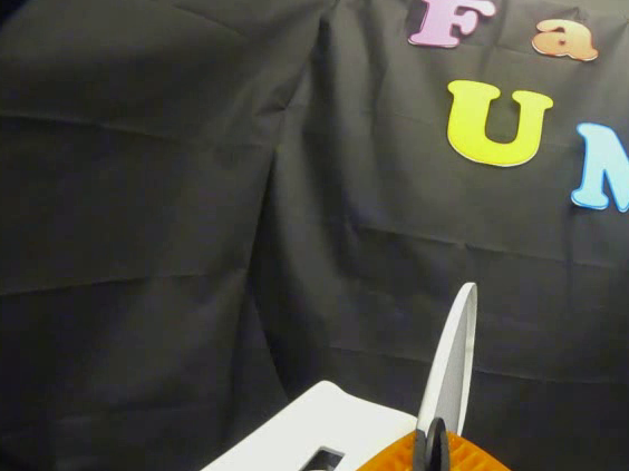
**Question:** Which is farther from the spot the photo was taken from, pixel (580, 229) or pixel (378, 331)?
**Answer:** pixel (378, 331)

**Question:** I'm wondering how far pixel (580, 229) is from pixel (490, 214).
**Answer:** 27.7 centimetres

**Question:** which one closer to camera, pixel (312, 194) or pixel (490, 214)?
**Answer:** pixel (490, 214)

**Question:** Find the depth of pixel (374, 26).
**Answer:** 107.3 centimetres

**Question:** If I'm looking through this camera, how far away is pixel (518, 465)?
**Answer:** 85.5 centimetres

